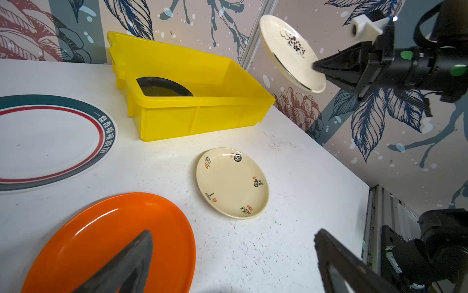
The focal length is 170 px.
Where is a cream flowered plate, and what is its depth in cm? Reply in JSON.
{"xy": [231, 180], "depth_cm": 33.7}
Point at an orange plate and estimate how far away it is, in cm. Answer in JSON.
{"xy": [96, 234], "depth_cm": 19.3}
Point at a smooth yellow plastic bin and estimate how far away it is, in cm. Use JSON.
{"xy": [229, 102], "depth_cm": 36.5}
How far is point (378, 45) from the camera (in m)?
0.246
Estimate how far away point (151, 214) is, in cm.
22.9
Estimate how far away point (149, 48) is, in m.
0.411
